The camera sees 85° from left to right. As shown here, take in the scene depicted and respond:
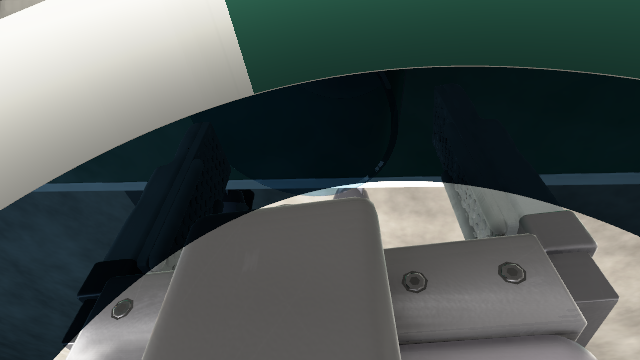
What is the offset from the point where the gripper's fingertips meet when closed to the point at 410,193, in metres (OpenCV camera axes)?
(0.368, 0.077, 1.277)

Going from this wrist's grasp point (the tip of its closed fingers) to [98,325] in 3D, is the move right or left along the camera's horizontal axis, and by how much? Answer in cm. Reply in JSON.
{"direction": "left", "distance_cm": 4.7}

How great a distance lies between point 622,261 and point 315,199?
1.350 meters

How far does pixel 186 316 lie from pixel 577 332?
62 mm

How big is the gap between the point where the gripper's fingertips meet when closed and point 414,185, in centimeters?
14.6

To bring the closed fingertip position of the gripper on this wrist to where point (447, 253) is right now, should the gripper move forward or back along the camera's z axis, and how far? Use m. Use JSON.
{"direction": "back", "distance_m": 0.086}

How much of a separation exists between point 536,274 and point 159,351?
0.063 m

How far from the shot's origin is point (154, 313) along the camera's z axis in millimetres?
72

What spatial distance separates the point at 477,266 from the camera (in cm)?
6.7

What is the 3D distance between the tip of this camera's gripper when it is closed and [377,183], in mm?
138

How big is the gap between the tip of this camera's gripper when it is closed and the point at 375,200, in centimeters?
135.8

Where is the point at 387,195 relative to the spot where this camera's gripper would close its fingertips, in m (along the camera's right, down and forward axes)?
(0.279, 0.086, 1.304)

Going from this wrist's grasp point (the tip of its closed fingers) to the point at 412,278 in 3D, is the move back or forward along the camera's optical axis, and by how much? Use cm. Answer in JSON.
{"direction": "back", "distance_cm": 8.9}

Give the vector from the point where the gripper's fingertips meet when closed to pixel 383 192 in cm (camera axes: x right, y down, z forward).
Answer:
(26.1, 7.3, 129.6)

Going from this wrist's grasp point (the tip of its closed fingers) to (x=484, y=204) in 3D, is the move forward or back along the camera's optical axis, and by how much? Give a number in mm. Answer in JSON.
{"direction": "back", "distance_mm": 63}

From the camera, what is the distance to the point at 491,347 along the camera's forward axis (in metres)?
0.056

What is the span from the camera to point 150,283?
0.078 meters

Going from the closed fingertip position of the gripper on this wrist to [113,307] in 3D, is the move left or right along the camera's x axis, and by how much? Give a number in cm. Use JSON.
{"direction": "left", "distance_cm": 4.6}

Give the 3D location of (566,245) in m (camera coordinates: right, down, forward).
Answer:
(0.054, 0.014, 0.077)

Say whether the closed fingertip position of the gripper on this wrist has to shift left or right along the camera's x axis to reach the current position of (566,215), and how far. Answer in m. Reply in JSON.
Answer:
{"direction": "right", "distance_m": 0.056}
